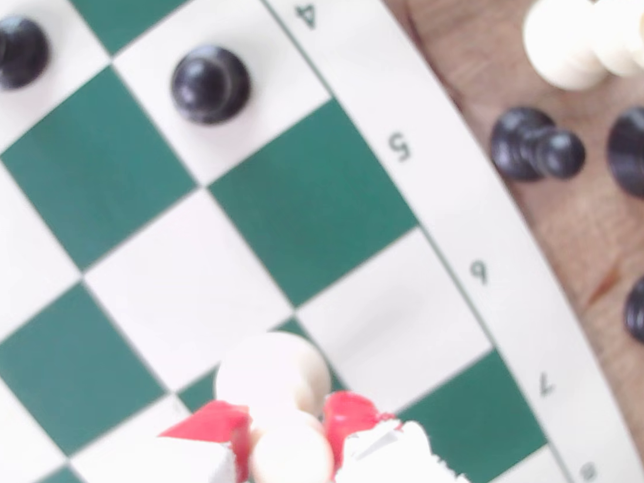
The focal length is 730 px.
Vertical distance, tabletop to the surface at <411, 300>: 0.0 cm
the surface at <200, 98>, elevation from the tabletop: 2.9 cm
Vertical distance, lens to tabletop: 16.7 cm
